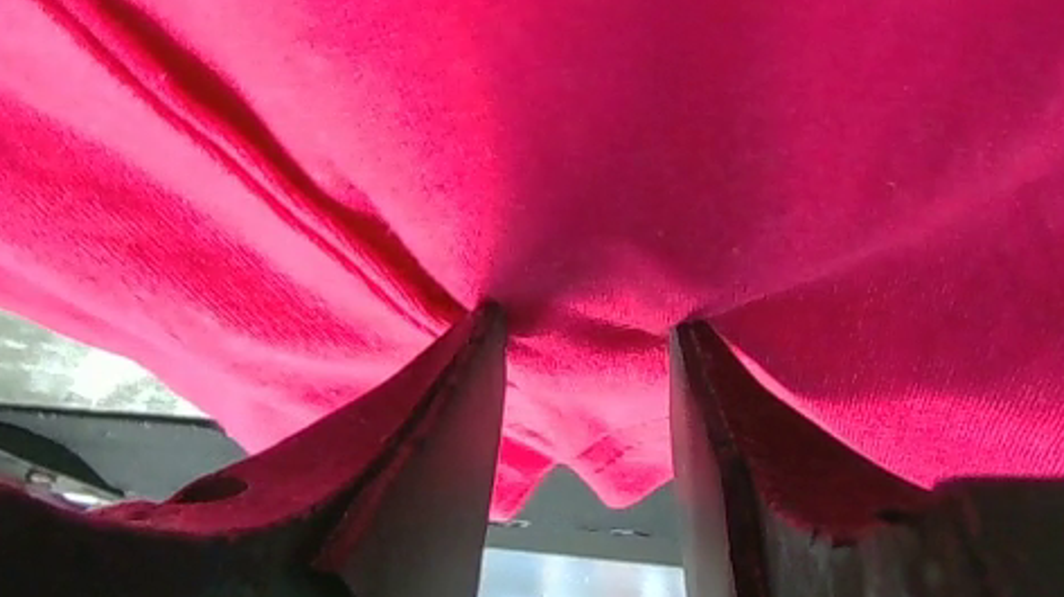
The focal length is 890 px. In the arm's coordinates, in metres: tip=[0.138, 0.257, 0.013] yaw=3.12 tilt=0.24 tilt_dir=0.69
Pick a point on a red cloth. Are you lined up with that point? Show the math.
Red cloth: at (855, 23)
Spot straight below the gripper: (584, 326)
Offset right in the image ~ 0.028 m
Offset up in the image ~ 0.071 m
Image right, in the arm's axes = (cos(yaw), sin(yaw)) = (cos(3.12), sin(3.12)) = (-1.000, 0.022)
Image up, in the arm's axes = (-sin(yaw), cos(yaw)) = (-0.022, -1.000)
Move = offset right * image right + offset up * image up = 0.028 * (-1.000, 0.022) + 0.071 * (-0.022, -1.000) = (-0.030, -0.070) m
Goal = tip + move = (0.138, 0.257) + (-0.030, -0.070) = (0.108, 0.187) m
Distance to move = sqrt((-0.030)**2 + (-0.070)**2) = 0.076 m
Lined up (within 0.02 m)? 0.076 >= 0.02, so no
